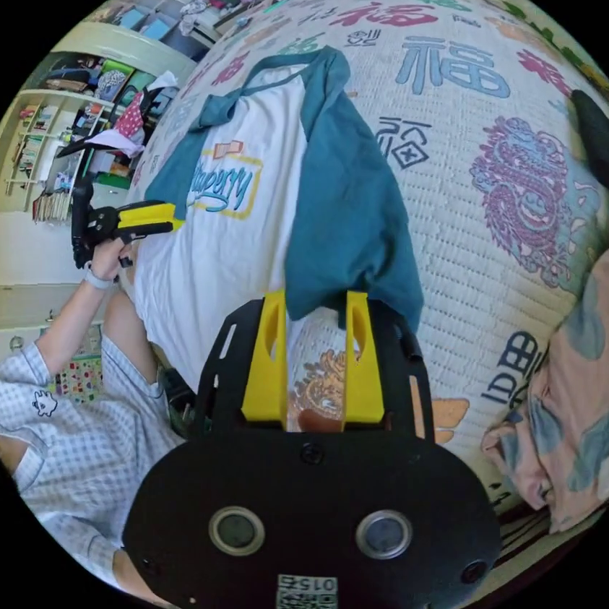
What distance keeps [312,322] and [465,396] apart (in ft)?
0.486

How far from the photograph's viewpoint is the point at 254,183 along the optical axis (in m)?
0.207

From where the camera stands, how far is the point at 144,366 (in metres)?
0.442

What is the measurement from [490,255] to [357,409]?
5.70 inches

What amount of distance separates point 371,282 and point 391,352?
0.074 m

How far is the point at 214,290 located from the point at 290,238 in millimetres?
129

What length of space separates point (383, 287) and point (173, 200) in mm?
367

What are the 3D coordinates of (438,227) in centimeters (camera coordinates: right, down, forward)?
(9.9, -5.7, 12.5)

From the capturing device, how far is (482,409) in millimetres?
114

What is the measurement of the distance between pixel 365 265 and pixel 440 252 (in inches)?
2.29

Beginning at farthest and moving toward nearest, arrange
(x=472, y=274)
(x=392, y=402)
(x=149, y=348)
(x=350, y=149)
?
1. (x=149, y=348)
2. (x=350, y=149)
3. (x=472, y=274)
4. (x=392, y=402)

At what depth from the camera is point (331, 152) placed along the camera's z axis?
0.155m

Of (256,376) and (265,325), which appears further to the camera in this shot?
(265,325)

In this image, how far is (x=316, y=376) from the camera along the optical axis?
0.186 metres

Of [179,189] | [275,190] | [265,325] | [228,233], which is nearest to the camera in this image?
[265,325]

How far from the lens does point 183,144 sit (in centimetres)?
29.4

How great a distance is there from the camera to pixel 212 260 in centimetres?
24.8

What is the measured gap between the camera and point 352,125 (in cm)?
14.1

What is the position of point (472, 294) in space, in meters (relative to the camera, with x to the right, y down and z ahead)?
(0.122, -0.006, 0.116)

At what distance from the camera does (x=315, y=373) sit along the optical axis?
0.186m

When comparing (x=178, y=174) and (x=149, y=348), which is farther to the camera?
(x=149, y=348)

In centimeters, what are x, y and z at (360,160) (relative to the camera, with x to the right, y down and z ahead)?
(4.7, -12.3, 14.3)

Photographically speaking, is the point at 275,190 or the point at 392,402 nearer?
the point at 392,402
